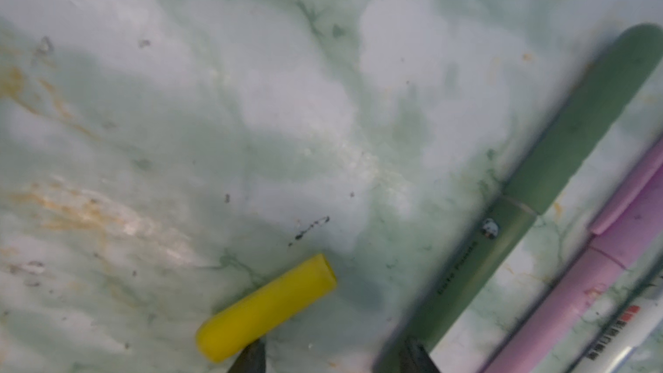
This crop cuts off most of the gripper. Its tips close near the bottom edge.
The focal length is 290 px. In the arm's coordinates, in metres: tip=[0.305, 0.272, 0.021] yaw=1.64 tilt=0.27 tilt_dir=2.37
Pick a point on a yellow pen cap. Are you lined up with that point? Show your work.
Yellow pen cap: pixel (267, 309)
Spot straight below the gripper: (323, 333)
Gap right in the image ≈ -0.019 m
Gap up in the image ≈ 0.018 m
Image right, in the arm's axes = (cos(yaw), sin(yaw)) = (cos(1.64), sin(1.64)) = (-0.069, 0.998)
Image up, in the arm's axes = (-sin(yaw), cos(yaw)) = (-0.998, -0.069)
Move = gap right × image right + gap up × image up = -0.019 × (-0.069, 0.998) + 0.018 × (-0.998, -0.069) = (-0.017, -0.020) m
Goal = tip + move = (0.305, 0.272) + (-0.017, -0.020) = (0.288, 0.252) m
Length of the move = √((-0.017)² + (-0.020)²) = 0.026 m
Lined up (within 0.02 m)? 0.026 ≥ 0.02, so no
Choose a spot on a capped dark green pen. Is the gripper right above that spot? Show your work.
Capped dark green pen: pixel (524, 212)
Spot straight below the gripper: (323, 333)
Gap right in the image ≈ 0.062 m
Gap up in the image ≈ 0.042 m
Image right, in the arm's axes = (cos(yaw), sin(yaw)) = (cos(1.64), sin(1.64)) = (-0.069, 0.998)
Image up, in the arm's axes = (-sin(yaw), cos(yaw)) = (-0.998, -0.069)
Move = gap right × image right + gap up × image up = 0.062 × (-0.069, 0.998) + 0.042 × (-0.998, -0.069) = (-0.046, 0.059) m
Goal = tip + move = (0.305, 0.272) + (-0.046, 0.059) = (0.259, 0.331) m
Length of the move = √((-0.046)² + 0.059²) = 0.075 m
Lined up (within 0.02 m)? 0.075 ≥ 0.02, so no
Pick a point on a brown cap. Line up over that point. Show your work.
Brown cap: pixel (633, 331)
Spot straight below the gripper: (323, 333)
Gap right in the image ≈ 0.132 m
Gap up in the image ≈ -0.016 m
Image right, in the arm's axes = (cos(yaw), sin(yaw)) = (cos(1.64), sin(1.64)) = (-0.069, 0.998)
Image up, in the arm's axes = (-sin(yaw), cos(yaw)) = (-0.998, -0.069)
Move = gap right × image right + gap up × image up = 0.132 × (-0.069, 0.998) + (-0.016) × (-0.998, -0.069) = (0.007, 0.133) m
Goal = tip + move = (0.305, 0.272) + (0.007, 0.133) = (0.312, 0.405) m
Length of the move = √(0.007² + 0.133²) = 0.133 m
Lined up to begin with (within 0.02 m)? 0.133 ≥ 0.02, so no
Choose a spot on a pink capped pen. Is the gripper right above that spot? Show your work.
Pink capped pen: pixel (615, 267)
Spot straight below the gripper: (323, 333)
Gap right in the image ≈ 0.106 m
Gap up in the image ≈ 0.019 m
Image right, in the arm's axes = (cos(yaw), sin(yaw)) = (cos(1.64), sin(1.64)) = (-0.069, 0.998)
Image up, in the arm's axes = (-sin(yaw), cos(yaw)) = (-0.998, -0.069)
Move = gap right × image right + gap up × image up = 0.106 × (-0.069, 0.998) + 0.019 × (-0.998, -0.069) = (-0.026, 0.104) m
Goal = tip + move = (0.305, 0.272) + (-0.026, 0.104) = (0.279, 0.376) m
Length of the move = √((-0.026)² + 0.104²) = 0.107 m
Lined up (within 0.02 m)? 0.107 ≥ 0.02, so no
